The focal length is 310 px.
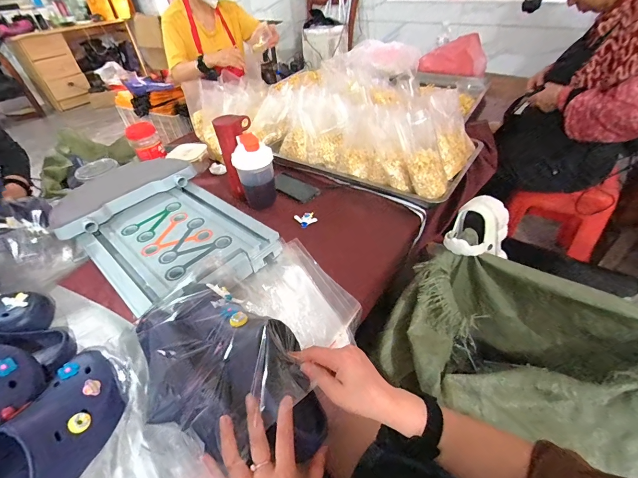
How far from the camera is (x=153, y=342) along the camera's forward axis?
17.01 inches

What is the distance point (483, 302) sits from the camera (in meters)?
0.77

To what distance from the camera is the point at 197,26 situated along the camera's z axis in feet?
4.57

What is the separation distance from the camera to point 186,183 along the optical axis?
0.83m

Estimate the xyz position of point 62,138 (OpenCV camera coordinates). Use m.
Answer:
(-1.027, -0.405, 1.249)

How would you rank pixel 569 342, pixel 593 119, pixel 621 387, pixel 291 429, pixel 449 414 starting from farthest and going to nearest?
pixel 593 119
pixel 569 342
pixel 621 387
pixel 449 414
pixel 291 429

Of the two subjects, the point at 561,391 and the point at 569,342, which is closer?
the point at 561,391

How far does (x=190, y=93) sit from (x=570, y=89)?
1.28m

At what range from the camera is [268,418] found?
1.204 ft

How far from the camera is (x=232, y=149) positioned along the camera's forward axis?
2.568 ft

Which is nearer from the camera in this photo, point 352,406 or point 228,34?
point 352,406

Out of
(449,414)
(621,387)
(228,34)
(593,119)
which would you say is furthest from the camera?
(228,34)

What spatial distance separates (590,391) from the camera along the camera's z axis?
1.845 feet

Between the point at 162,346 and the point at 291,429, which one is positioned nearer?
the point at 291,429

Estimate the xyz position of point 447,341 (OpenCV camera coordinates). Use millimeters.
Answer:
(275, 219, 666)

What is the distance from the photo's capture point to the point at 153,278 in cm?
59.7

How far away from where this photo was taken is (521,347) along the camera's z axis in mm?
764

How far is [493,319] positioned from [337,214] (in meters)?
0.47

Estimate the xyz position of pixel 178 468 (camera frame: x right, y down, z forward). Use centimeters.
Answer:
(-18.5, 30.3, 41.1)

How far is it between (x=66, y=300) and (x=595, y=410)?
1.07 metres

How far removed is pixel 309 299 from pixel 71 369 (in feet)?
1.29

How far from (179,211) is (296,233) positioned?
28.7cm

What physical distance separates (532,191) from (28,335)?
160.1 cm
